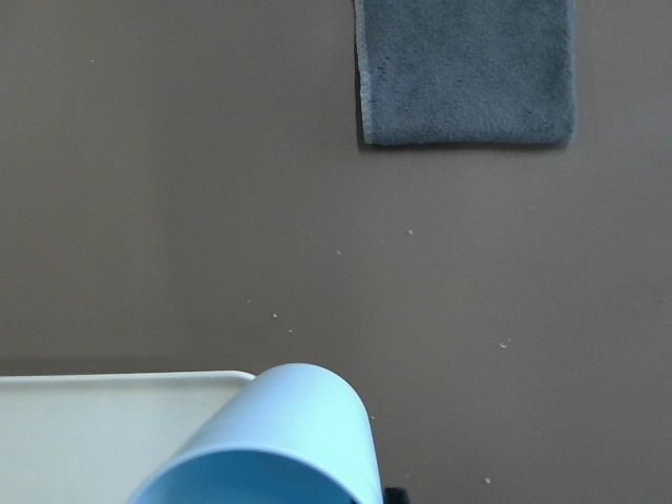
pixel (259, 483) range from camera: 21cm.
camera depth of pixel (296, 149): 30cm.
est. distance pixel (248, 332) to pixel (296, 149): 12cm.
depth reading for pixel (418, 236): 29cm.
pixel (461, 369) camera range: 28cm.
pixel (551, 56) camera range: 28cm.
